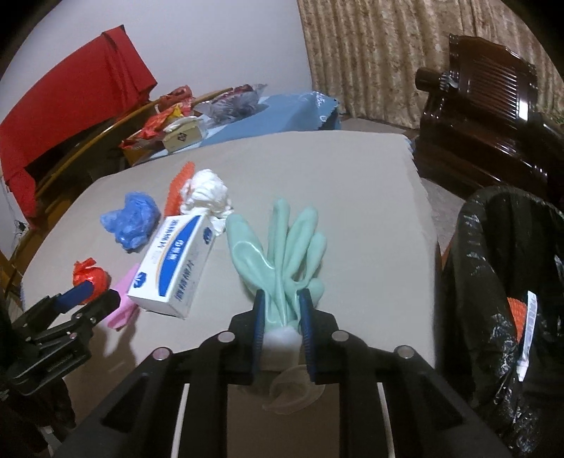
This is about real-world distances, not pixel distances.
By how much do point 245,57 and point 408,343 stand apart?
2.206 metres

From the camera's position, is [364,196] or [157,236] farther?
[364,196]

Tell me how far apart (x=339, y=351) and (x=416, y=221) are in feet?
0.567

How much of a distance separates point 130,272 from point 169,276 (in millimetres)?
82

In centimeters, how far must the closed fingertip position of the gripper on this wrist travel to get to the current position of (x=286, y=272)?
1.7

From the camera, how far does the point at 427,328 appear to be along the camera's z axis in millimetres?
118

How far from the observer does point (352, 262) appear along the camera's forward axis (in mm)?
172

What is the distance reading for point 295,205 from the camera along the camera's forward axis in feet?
0.780

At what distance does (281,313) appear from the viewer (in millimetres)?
114

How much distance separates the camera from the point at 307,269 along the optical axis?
139mm

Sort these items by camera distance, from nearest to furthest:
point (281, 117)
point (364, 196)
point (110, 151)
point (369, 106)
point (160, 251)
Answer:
point (160, 251) → point (364, 196) → point (281, 117) → point (110, 151) → point (369, 106)

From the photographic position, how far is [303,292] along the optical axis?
0.375 ft

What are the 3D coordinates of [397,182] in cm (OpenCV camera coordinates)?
(14.3, -7.1, 23.5)

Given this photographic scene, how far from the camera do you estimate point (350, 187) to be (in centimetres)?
24.1

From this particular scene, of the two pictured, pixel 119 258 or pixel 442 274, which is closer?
pixel 442 274

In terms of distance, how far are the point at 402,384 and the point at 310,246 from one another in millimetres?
107

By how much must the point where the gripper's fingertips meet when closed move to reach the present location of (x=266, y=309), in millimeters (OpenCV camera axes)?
(-10, 3, -11)

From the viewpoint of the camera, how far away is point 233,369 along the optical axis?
6.3 centimetres

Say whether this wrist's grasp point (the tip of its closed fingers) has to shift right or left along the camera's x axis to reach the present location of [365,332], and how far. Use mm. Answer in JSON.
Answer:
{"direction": "right", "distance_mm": 55}

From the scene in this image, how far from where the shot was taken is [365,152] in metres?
0.297

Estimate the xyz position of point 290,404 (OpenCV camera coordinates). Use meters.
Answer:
(0.005, 0.095, 0.098)

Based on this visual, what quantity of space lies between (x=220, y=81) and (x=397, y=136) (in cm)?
177.8

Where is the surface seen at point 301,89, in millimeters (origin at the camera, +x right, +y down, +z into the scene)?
(215, -1673, 1977)

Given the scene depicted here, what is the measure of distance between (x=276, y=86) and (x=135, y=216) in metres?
2.177

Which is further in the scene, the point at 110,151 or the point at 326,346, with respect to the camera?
the point at 110,151

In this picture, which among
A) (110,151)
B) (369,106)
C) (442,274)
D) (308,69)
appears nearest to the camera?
(442,274)

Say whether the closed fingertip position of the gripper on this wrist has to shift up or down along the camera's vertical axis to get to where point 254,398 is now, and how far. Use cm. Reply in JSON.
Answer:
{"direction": "down", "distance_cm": 6.8}
